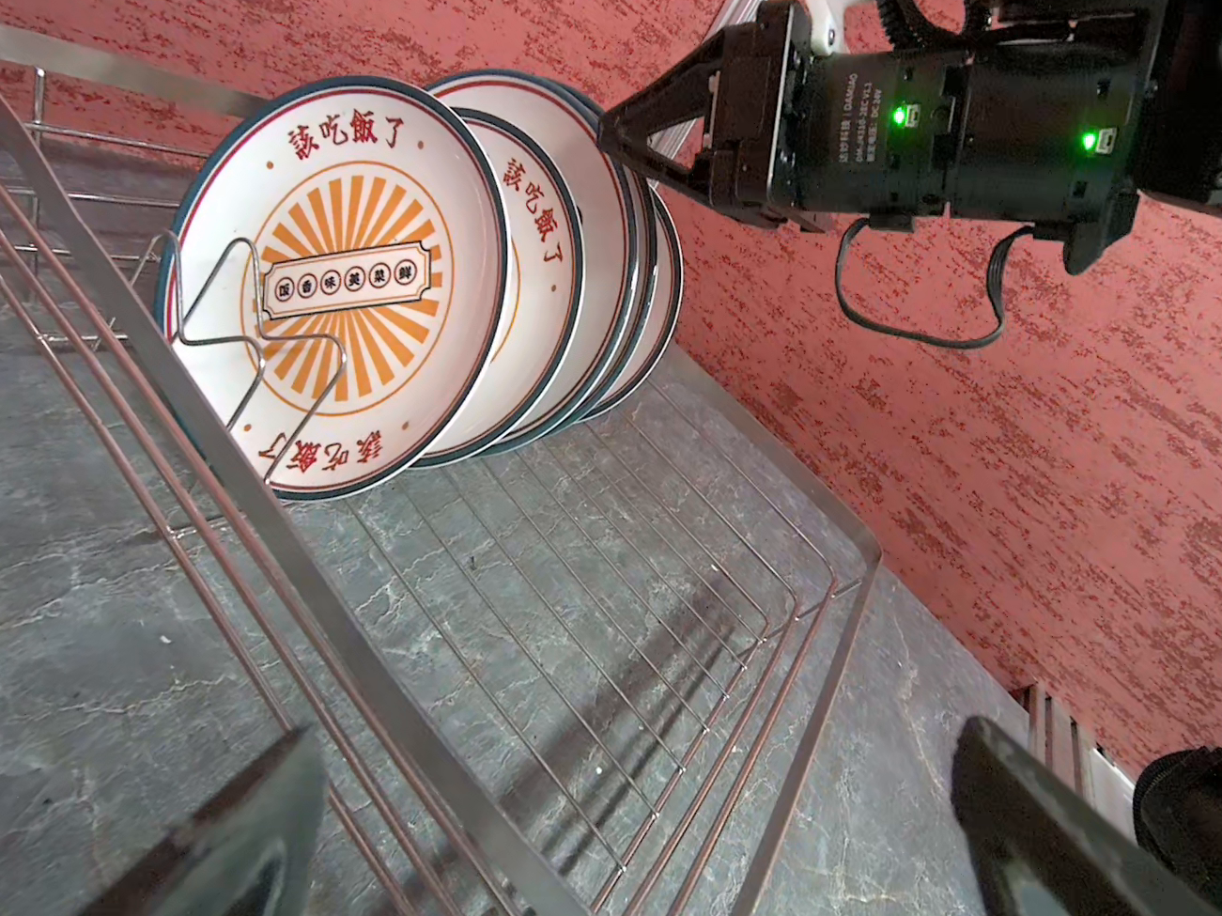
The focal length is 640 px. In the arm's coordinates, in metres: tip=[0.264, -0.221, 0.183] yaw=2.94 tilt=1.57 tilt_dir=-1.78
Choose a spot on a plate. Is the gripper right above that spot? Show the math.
Plate: at (342, 232)
Going straight down, the gripper lands: below the image
Error right in the image ≈ -0.123 m
Error up in the image ≈ 0.236 m
Image right, in the arm's axes = (cos(yaw), sin(yaw)) = (cos(2.94), sin(2.94)) = (-0.980, 0.200)
Image up, in the arm's axes = (-sin(yaw), cos(yaw)) = (-0.200, -0.980)
Move = error right × image right + error up × image up = -0.123 × (-0.980, 0.200) + 0.236 × (-0.200, -0.980) = (0.073, -0.256) m
Goal = tip + move = (0.264, -0.221) + (0.073, -0.256) = (0.337, -0.477) m
Length of the move = √(0.073² + (-0.256)²) = 0.266 m
Lined up (within 0.02 m)? 0.266 ≥ 0.02, so no
